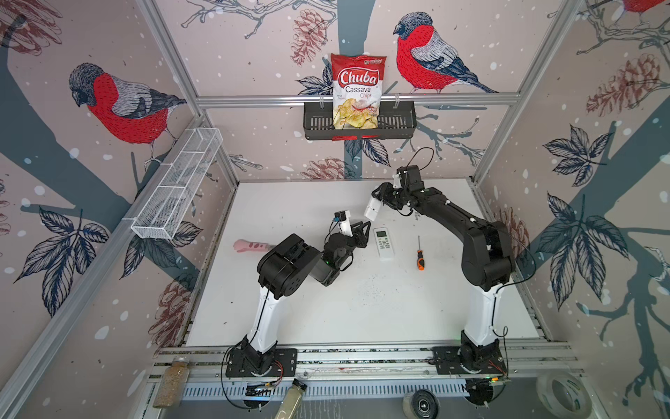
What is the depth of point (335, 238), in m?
0.781
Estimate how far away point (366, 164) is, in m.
1.221
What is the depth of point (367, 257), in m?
0.970
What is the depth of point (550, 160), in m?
0.816
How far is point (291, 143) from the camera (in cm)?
112.8
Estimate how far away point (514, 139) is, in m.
1.016
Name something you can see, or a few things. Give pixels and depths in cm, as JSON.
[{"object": "orange black screwdriver", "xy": [421, 263], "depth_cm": 94.6}]
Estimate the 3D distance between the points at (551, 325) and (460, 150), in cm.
73.8
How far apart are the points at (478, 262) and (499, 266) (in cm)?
5.9
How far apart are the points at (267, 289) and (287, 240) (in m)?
0.120
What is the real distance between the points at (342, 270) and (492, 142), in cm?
85.4
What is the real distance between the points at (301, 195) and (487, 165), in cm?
89.4
